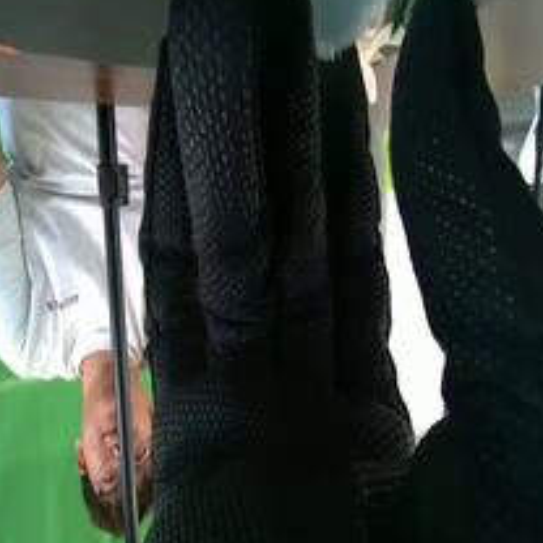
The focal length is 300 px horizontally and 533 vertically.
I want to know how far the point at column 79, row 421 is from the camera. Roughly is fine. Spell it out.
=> One thousand one hundred thirty-two millimetres.
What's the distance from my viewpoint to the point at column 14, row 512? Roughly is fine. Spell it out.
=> One thousand forty-six millimetres.
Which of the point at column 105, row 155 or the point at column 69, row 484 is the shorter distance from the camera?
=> The point at column 105, row 155.
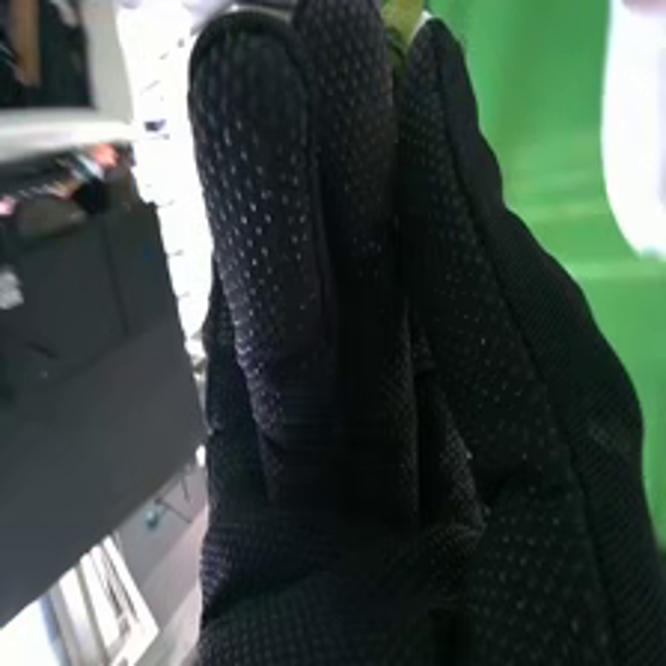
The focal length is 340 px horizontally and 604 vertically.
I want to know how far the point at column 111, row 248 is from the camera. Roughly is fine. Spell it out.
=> Seven hundred sixty-seven millimetres.
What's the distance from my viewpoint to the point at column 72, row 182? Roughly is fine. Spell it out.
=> Seven hundred twenty-nine millimetres.
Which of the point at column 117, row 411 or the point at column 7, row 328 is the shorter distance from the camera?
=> The point at column 7, row 328.
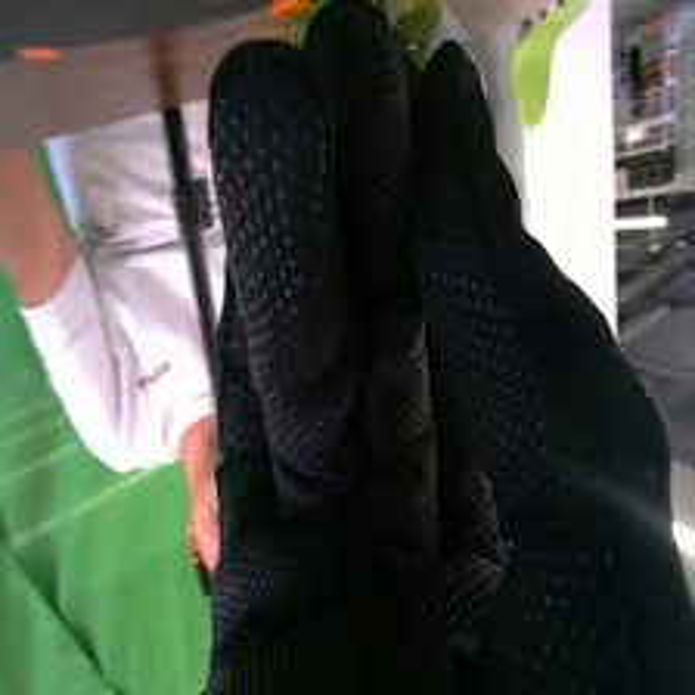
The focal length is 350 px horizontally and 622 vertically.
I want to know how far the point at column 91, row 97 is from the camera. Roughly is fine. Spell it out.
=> Two hundred sixty-five millimetres.
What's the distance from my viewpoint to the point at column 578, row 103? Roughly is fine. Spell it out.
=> One thousand nine hundred twenty-one millimetres.
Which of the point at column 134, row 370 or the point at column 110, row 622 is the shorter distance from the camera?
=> The point at column 134, row 370.
